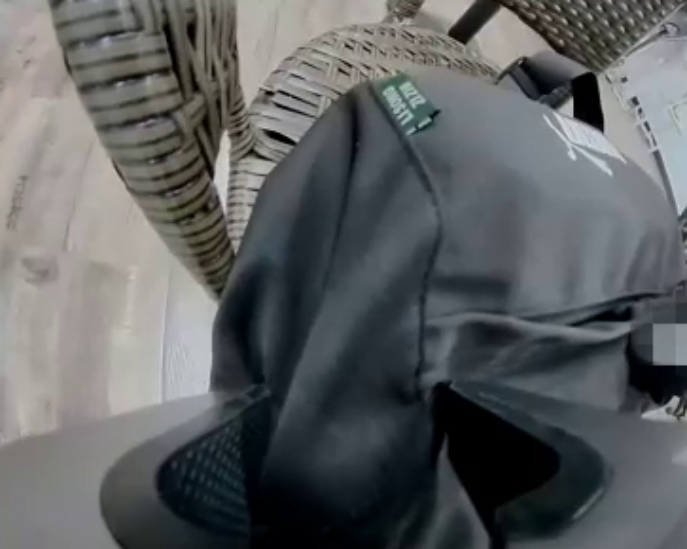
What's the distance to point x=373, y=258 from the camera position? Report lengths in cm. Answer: Depth: 9.5 centimetres.
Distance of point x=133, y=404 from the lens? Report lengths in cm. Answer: About 43.0 centimetres from the camera.
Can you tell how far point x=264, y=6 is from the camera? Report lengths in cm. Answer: 55.9 centimetres or so.
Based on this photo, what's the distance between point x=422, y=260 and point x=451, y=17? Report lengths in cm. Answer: ~128.4 centimetres
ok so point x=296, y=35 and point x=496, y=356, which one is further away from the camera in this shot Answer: Point x=296, y=35 sits farther back.
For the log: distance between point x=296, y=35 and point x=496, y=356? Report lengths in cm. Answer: They're about 82.2 centimetres apart.
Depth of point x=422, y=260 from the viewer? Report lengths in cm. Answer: Roughly 9.4 centimetres from the viewpoint.
